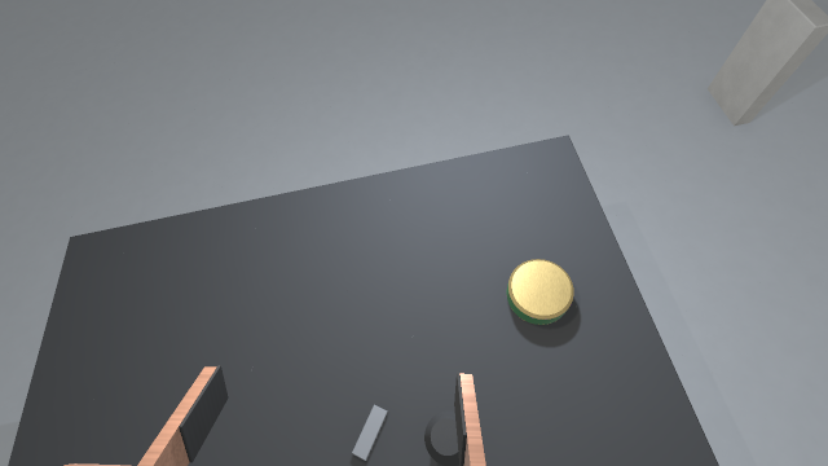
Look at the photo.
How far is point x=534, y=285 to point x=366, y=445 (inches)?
approximately 11.6 inches
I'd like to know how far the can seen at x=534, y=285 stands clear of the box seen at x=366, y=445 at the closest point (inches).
approximately 8.4 inches
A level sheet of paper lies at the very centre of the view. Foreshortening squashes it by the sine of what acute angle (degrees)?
approximately 62°
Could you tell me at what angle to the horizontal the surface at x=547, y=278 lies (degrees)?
approximately 0°
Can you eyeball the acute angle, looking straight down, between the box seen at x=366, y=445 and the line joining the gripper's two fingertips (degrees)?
approximately 67°
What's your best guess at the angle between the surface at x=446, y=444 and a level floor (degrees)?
approximately 0°
